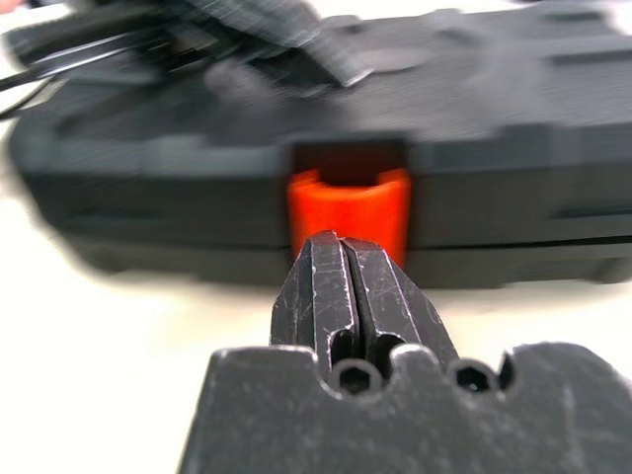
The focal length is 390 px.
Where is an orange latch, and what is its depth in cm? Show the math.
Position in the image: (367, 212)
Edge pixels: (289, 211), (408, 218)
Size in the image = sqrt((408 - 289)**2 + (218 - 211)**2) = 119 px
Physical size ~ 3.6 cm
Distance from the camera = focal length * physical size / size in the image = 390 * 3.6 / 119 = 11.8 cm
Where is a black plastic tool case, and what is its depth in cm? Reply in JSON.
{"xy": [154, 175], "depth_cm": 11.9}
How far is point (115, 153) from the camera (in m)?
0.124
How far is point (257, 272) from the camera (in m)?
0.145
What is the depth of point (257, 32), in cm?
12.8
